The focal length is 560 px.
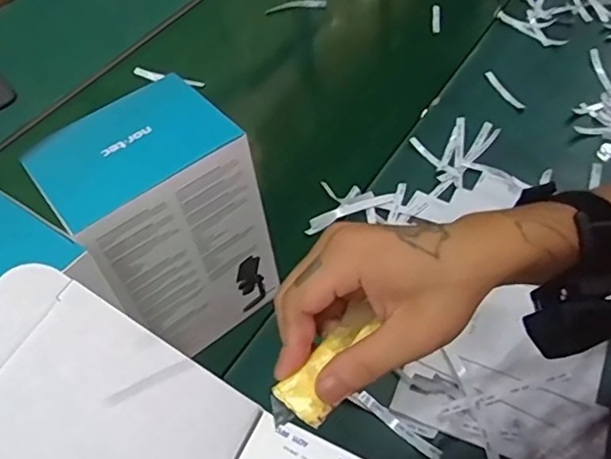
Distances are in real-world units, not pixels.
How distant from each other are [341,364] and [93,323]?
0.400ft

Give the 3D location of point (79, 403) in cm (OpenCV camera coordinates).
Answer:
(-10.1, 7.8, 25.1)

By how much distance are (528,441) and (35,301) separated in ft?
1.365

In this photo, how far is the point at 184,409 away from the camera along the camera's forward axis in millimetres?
272

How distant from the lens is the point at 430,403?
51.0 centimetres

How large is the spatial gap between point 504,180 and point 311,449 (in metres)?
0.495

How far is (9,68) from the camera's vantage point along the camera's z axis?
112.3 centimetres

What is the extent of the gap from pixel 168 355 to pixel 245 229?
0.792ft

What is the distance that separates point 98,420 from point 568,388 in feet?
1.375

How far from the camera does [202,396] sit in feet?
0.909

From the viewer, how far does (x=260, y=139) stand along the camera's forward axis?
6.454 feet

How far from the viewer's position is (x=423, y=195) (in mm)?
673

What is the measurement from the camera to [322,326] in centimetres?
31.5

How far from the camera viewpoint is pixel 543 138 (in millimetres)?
741

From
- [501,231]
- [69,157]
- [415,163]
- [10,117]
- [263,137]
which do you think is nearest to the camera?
[501,231]

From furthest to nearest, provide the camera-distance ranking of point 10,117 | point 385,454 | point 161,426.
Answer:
point 10,117, point 385,454, point 161,426

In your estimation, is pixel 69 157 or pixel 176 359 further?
pixel 69 157

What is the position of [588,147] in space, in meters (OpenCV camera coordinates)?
(0.360, -0.104, 0.711)

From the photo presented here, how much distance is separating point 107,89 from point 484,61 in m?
0.782

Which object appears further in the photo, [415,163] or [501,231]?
[415,163]

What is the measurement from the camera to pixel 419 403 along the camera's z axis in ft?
1.680

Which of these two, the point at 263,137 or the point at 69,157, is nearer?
the point at 69,157

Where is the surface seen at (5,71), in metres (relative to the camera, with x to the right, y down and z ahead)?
(-0.599, -0.316, 1.118)
